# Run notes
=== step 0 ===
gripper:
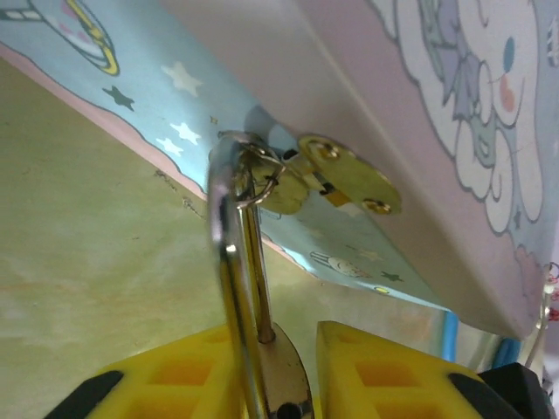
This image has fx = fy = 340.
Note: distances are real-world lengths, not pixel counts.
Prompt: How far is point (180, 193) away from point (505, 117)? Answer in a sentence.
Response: Point (180, 193) and point (505, 117) are 8.4 centimetres apart.

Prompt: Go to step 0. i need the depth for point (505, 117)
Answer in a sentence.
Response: The distance between the lens and point (505, 117) is 7.1 centimetres.

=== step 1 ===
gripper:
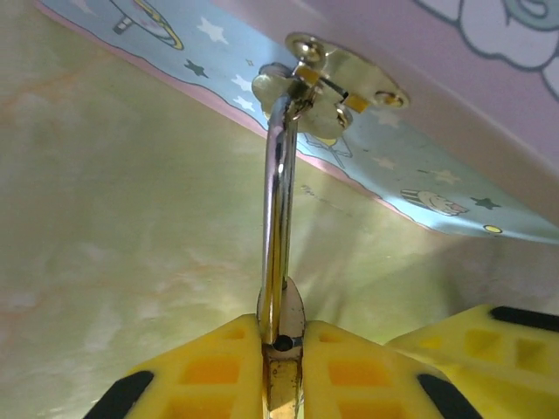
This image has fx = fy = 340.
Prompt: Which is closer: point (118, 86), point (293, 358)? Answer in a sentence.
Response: The nearer to the camera, of point (118, 86) and point (293, 358), is point (293, 358).

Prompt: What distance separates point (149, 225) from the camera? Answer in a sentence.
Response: The distance from the camera to point (149, 225) is 10.8 centimetres.

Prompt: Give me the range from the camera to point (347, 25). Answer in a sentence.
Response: The image puts point (347, 25) at a depth of 4.1 centimetres.

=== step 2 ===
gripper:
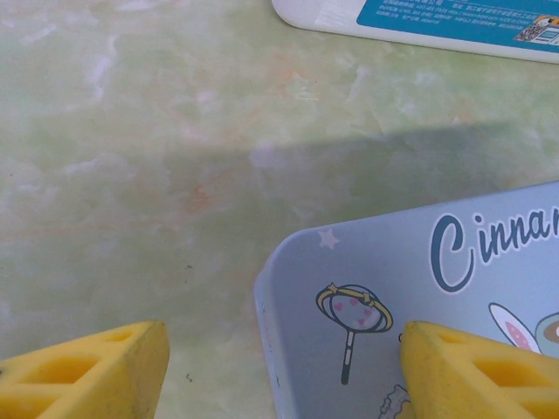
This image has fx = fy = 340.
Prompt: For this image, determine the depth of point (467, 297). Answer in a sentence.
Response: Point (467, 297) has a depth from the camera of 10.2 centimetres.

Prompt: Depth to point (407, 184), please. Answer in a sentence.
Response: Looking through the camera, point (407, 184) is about 19.5 centimetres away.

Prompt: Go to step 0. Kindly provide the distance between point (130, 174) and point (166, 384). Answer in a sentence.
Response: The direct distance between point (130, 174) and point (166, 384) works out to 5.4 centimetres.

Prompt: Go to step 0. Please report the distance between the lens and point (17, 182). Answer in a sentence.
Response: Along the camera's viewing axis, point (17, 182) is 7.6 centimetres out.

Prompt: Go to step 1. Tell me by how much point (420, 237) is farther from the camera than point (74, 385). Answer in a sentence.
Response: The depth of point (420, 237) minus the depth of point (74, 385) comes out to 3.2 centimetres.

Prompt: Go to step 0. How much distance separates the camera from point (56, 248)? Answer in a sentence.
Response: The distance from the camera to point (56, 248) comes out to 8.2 centimetres.

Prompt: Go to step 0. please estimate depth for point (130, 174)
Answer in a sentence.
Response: The image puts point (130, 174) at a depth of 9.3 centimetres.

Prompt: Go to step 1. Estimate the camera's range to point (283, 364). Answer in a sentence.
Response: Measured from the camera, point (283, 364) is 8.2 centimetres away.

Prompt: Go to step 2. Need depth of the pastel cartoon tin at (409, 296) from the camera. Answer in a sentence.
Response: The depth of the pastel cartoon tin at (409, 296) is 9.9 centimetres.

